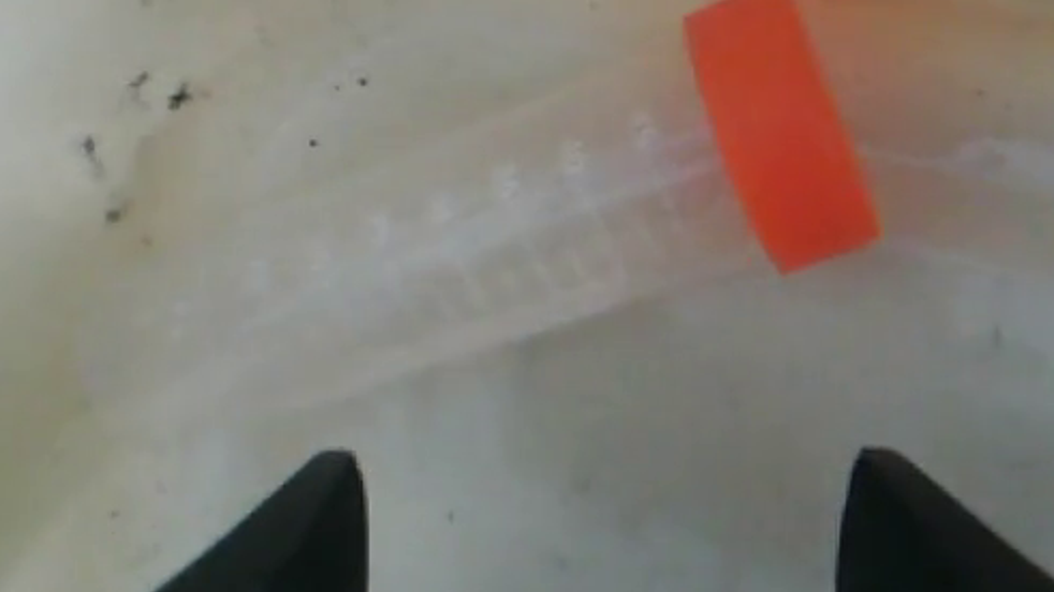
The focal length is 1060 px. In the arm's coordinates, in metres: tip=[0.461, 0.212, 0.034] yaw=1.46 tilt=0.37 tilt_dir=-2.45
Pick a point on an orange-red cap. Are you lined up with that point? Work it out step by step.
Orange-red cap: at (788, 151)
Going straight down, the gripper lands at: (666, 447)
Offset right in the image ≈ 0.017 m
Offset up in the image ≈ 0.043 m
Image right, in the arm's axes = (cos(yaw), sin(yaw)) = (cos(1.46), sin(1.46)) = (0.111, 0.994)
Image up, in the arm's axes = (-sin(yaw), cos(yaw)) = (-0.994, 0.111)
Move = offset right * image right + offset up * image up = 0.017 * (0.111, 0.994) + 0.043 * (-0.994, 0.111) = (-0.041, 0.022) m
New position = tip + move = (0.461, 0.212) + (-0.041, 0.022) = (0.420, 0.234) m
Length of the move = sqrt((-0.041)^2 + 0.022^2) = 0.047 m
Lined up (within 0.02 m)? 0.047 >= 0.02, so no
